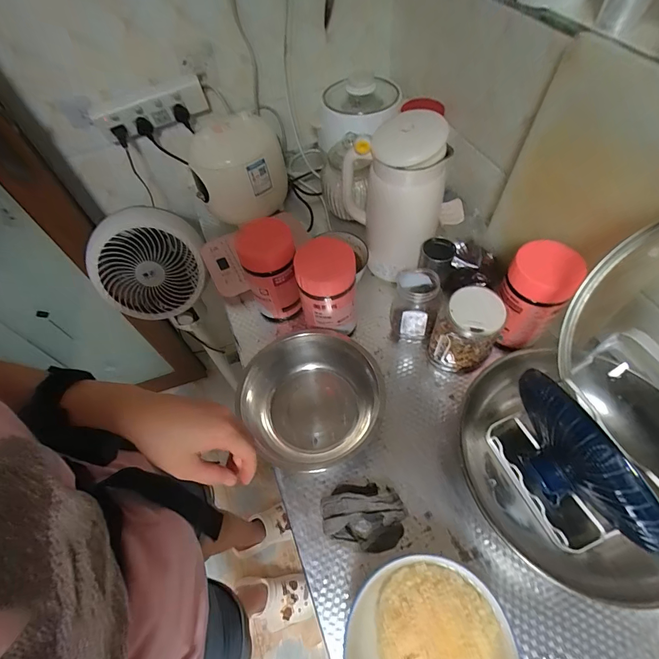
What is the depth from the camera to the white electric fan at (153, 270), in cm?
79.5
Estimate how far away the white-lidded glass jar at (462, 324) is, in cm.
59.2
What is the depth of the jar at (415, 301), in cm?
65.1
